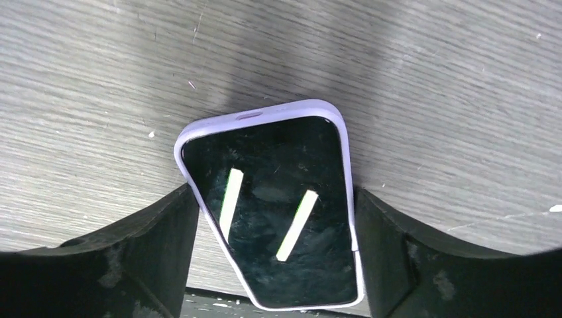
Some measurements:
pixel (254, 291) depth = 18.1 centimeters
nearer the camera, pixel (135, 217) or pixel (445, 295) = pixel (445, 295)
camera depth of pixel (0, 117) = 12.7 centimeters
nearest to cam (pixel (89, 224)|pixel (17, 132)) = pixel (17, 132)
